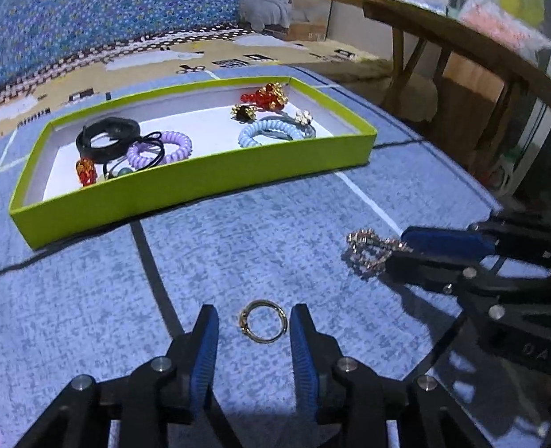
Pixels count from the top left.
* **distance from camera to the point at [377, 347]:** 0.119m.
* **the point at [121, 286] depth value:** 0.124m.
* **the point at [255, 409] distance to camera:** 0.093m.
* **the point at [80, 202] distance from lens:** 0.127m.
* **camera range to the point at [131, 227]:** 0.151m.
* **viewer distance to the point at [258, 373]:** 0.105m.
